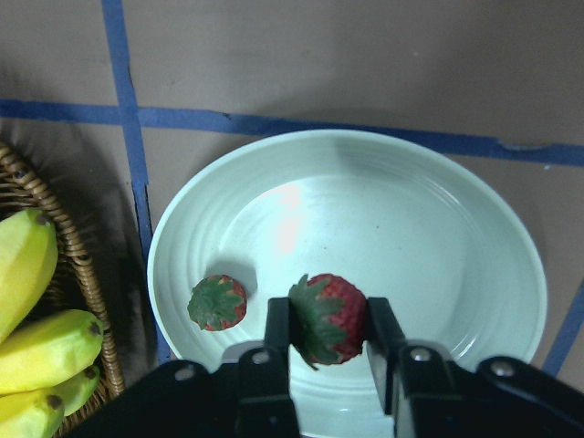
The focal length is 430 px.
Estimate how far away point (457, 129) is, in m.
0.187
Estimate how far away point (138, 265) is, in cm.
25.2
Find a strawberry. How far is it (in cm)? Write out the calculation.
Pixel: (327, 317)
Edges: (324, 274), (335, 364)
Size in the image = √((335 - 324)² + (364 - 274)²) = 91 px
Physical size ≈ 3.0 cm
Depth = focal length · physical size / size in the image = 430 · 3.0 / 91 = 14.2 cm
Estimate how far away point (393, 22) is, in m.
0.171
